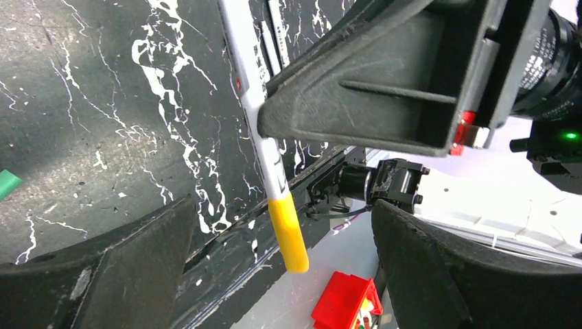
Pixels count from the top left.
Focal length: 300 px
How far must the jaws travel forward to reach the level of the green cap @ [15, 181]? 33 millimeters.
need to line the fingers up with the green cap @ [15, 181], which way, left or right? Left.
